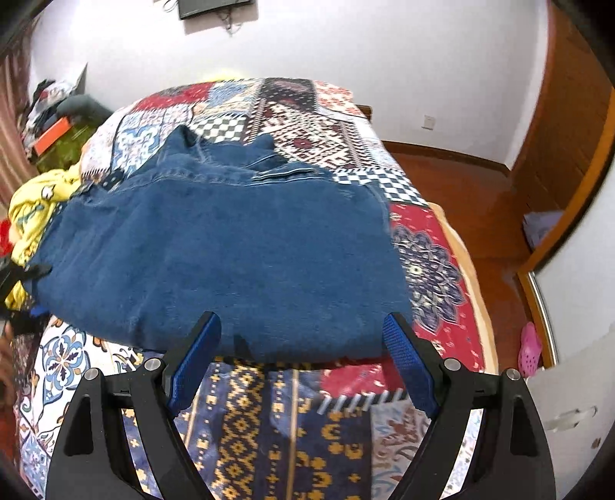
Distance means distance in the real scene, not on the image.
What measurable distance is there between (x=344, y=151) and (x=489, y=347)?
0.391 meters

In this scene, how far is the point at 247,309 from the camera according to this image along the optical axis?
0.528 ft

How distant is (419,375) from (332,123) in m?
0.530

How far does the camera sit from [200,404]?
14.0 centimetres

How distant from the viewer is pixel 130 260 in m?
0.178

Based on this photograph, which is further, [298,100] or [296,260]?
[298,100]

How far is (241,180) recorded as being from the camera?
0.265 meters

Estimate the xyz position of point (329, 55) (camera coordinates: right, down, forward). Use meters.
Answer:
(0.173, -1.128, 0.964)

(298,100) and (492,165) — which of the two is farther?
(492,165)

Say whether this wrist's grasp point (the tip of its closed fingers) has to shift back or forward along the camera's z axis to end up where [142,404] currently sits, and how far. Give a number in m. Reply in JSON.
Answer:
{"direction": "back", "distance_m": 0.080}

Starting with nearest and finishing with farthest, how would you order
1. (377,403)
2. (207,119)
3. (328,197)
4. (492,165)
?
(377,403) < (328,197) < (207,119) < (492,165)

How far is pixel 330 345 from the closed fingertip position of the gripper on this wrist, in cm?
3.7

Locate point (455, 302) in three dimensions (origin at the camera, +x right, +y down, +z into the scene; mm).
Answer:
(155, 46, 192)

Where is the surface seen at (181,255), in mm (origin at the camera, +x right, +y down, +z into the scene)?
(-102, 0, 187)

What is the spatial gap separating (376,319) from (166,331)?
155mm

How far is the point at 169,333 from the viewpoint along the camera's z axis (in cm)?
15.2

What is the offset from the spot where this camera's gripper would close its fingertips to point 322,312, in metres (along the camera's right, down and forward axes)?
(0.015, 0.002, 0.030)

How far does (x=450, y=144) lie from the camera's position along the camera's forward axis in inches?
53.45

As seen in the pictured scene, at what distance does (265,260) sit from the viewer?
0.619 feet

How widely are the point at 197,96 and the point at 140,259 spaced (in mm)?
565

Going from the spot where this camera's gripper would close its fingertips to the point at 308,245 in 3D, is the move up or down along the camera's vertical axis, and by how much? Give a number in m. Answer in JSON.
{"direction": "up", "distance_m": 0.046}

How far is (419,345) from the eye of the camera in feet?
0.264

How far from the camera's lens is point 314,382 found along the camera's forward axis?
160 millimetres

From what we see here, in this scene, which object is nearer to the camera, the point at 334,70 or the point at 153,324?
the point at 153,324

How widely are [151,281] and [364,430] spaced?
20.3 cm

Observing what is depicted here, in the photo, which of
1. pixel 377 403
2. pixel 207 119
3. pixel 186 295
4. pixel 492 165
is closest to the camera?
pixel 377 403

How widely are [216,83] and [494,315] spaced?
1.324 metres
